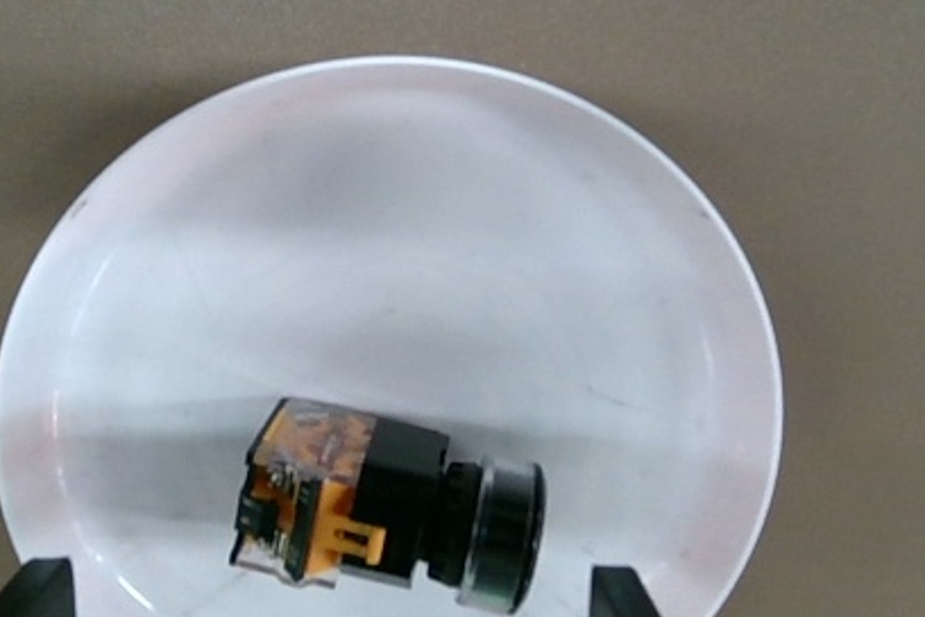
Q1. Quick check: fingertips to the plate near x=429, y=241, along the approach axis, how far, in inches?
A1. 2.1 in

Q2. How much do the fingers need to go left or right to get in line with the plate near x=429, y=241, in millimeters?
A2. right by 19 mm

